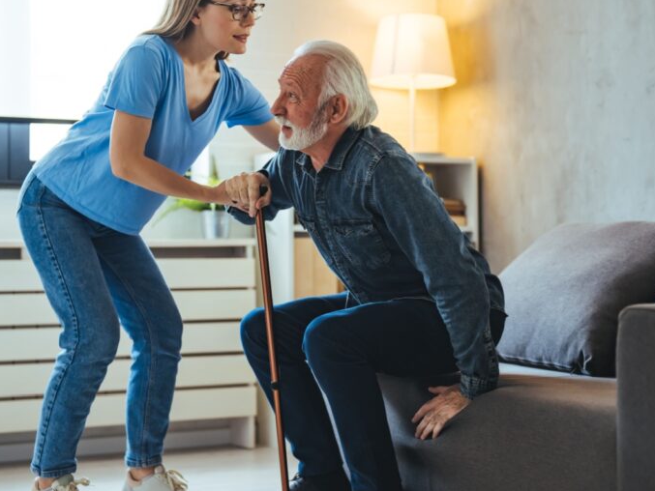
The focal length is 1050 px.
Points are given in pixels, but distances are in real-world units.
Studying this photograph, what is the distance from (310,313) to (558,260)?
2.43 feet

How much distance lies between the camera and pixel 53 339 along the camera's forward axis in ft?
11.3

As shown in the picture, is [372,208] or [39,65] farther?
[39,65]

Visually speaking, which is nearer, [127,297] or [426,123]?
[127,297]

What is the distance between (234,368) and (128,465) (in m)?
1.03

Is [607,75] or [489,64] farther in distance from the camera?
[489,64]

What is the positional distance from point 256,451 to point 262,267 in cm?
130

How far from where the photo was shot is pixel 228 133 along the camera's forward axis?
13.2ft

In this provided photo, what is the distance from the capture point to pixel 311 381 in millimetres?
2544

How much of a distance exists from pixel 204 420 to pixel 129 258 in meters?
1.41

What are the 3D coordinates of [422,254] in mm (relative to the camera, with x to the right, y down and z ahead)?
(195, 19, 2151)

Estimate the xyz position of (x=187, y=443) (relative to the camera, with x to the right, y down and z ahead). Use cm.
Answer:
(-50, 70, 375)

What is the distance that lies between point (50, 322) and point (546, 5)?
203cm

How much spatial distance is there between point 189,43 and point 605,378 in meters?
1.25

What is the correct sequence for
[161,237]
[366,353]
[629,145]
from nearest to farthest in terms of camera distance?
[366,353] → [629,145] → [161,237]

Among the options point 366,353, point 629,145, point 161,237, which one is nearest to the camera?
point 366,353

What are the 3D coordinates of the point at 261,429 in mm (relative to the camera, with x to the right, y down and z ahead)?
(-232, 650, 3716)

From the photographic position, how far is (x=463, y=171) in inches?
162

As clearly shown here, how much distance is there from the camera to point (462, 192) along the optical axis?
13.5 ft

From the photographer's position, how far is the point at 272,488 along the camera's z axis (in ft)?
9.84

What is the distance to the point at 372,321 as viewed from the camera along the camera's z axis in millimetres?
2257

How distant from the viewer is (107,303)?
2431 mm

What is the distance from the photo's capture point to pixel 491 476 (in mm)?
2113
